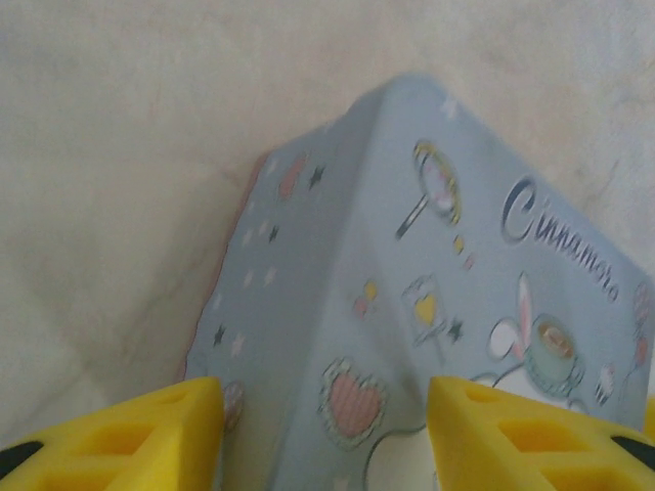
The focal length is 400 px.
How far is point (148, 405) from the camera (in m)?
0.076
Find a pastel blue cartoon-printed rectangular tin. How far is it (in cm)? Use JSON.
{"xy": [401, 255], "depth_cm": 9.3}
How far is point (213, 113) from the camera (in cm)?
14.3
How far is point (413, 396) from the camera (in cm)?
9.3
